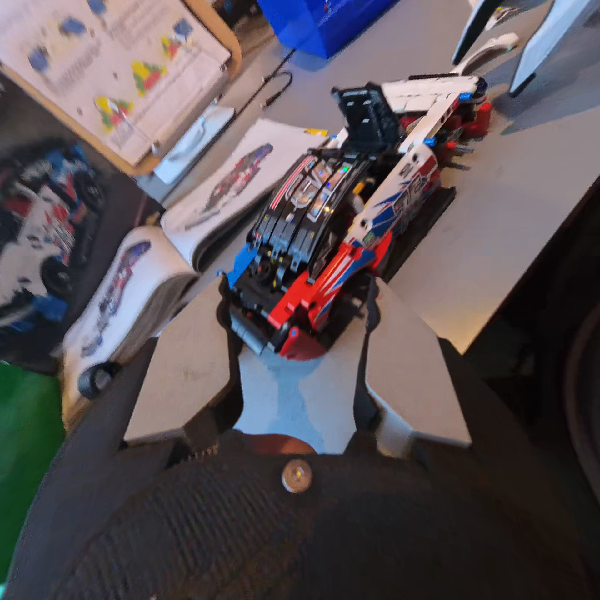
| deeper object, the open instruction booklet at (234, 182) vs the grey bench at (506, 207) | the open instruction booklet |
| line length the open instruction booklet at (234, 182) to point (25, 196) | 28.2 cm |
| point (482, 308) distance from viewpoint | 16.6 cm |
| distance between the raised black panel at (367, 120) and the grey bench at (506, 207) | 12.6 cm |
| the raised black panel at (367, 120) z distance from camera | 20.1 cm |
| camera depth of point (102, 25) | 41.3 cm |
